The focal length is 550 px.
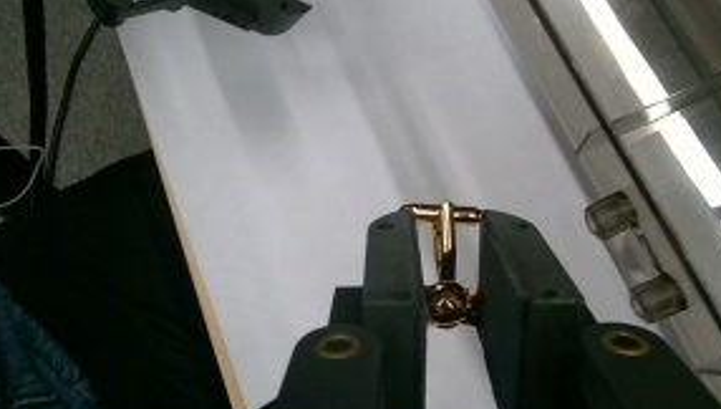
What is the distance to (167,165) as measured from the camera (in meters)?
0.254

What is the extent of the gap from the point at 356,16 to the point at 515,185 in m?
0.111

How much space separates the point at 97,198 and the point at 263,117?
6.84 inches

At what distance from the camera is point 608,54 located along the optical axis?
0.243 meters

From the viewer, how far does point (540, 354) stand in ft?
0.230

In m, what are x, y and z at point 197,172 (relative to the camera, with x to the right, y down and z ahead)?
(-0.072, -0.014, 0.251)

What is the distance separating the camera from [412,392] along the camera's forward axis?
7.3cm

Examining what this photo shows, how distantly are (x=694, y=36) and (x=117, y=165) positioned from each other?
34.8 cm

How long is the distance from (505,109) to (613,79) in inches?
1.99

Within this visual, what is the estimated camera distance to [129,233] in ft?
1.141

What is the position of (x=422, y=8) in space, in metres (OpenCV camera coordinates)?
(0.030, -0.093, 0.262)

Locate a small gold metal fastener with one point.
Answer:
(444, 225)

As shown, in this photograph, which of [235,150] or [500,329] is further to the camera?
[235,150]

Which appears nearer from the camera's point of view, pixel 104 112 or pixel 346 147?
pixel 346 147

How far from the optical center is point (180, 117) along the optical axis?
259 millimetres

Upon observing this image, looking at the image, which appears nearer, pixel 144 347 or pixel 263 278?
pixel 263 278

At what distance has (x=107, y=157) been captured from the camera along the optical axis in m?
0.998

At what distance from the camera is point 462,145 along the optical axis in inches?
9.51
